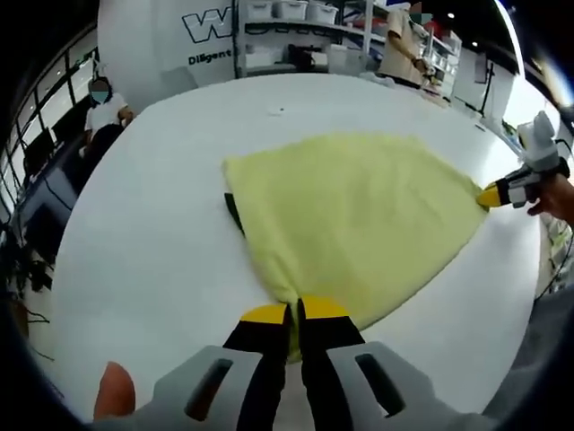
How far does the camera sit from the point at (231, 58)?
roughly 1658 millimeters
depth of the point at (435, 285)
roughly 123 millimeters
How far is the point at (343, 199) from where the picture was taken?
roughly 168 millimeters
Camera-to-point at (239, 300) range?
roughly 123 millimeters
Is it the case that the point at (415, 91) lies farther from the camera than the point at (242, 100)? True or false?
true
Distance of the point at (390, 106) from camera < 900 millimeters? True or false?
true
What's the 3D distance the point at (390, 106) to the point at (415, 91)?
roughly 910 millimeters
